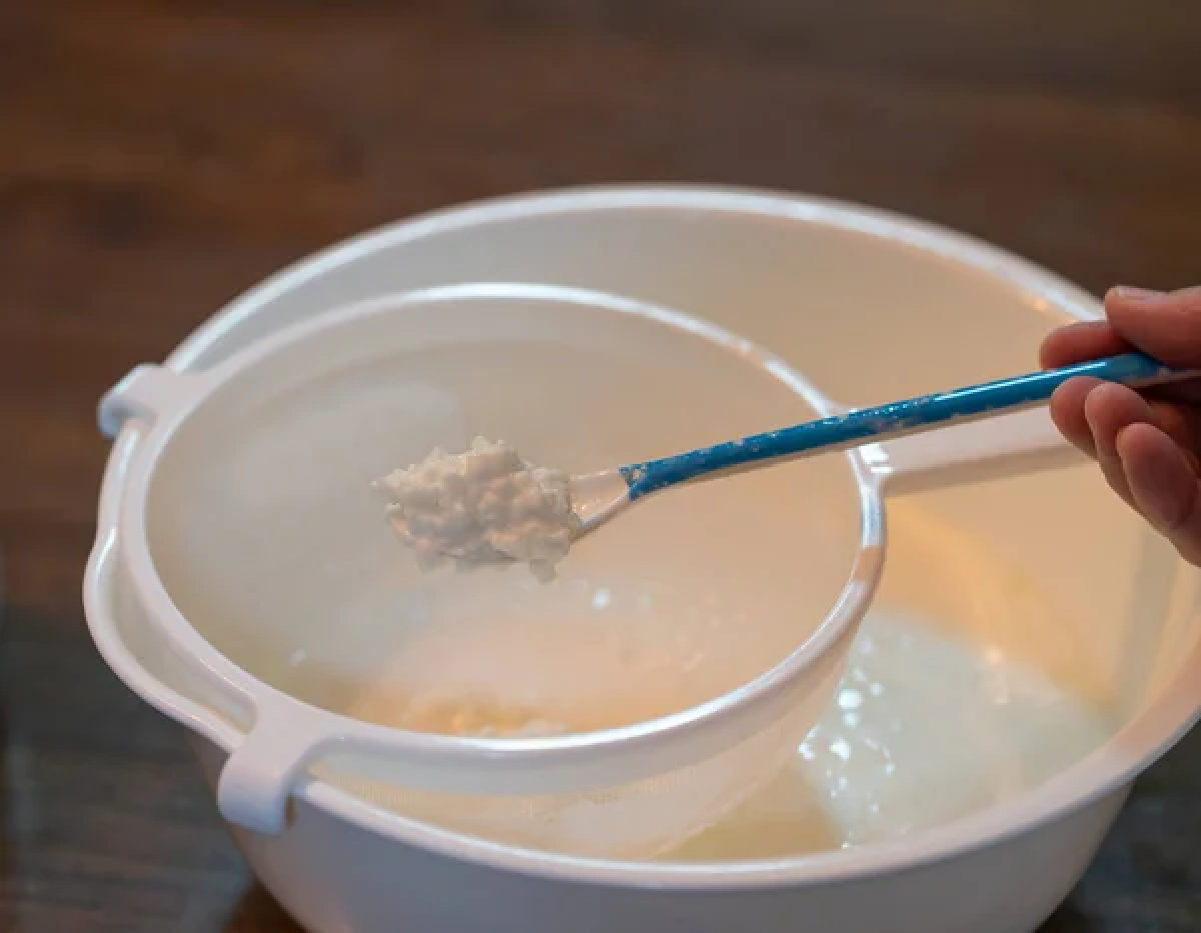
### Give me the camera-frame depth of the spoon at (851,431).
Around 480 mm.

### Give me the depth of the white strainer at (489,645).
Around 568 mm.

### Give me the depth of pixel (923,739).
Around 538 mm.

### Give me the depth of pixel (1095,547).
Around 558 mm.

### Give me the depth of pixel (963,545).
Around 597 mm.

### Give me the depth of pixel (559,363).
Around 579 mm.

